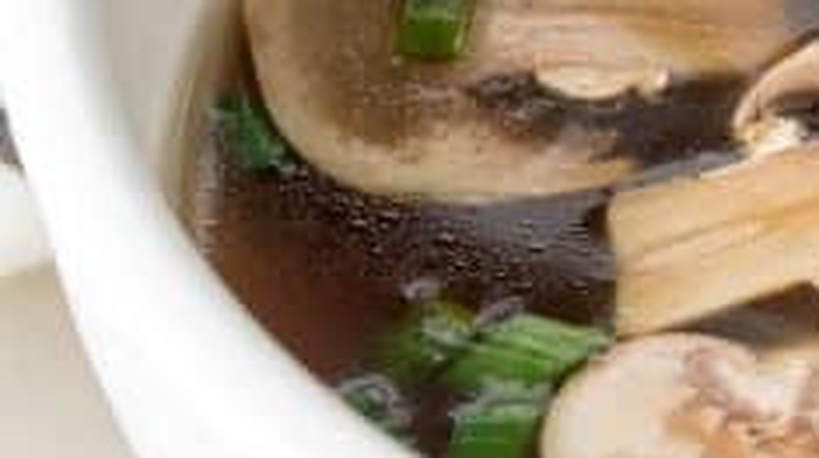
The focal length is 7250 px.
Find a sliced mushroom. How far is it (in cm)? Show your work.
Position in the image: (512, 43)
Opposite edges: (246, 36), (785, 29)
Apparent size = √((785 − 246)² + (36 − 29)²) = 539 px
Real size ≈ 3.8 cm
Depth = focal length × real size / apparent size = 7250 × 3.8 / 539 = 51.1 cm
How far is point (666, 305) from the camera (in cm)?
48.6
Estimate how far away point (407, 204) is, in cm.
49.3
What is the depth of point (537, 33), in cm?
50.7
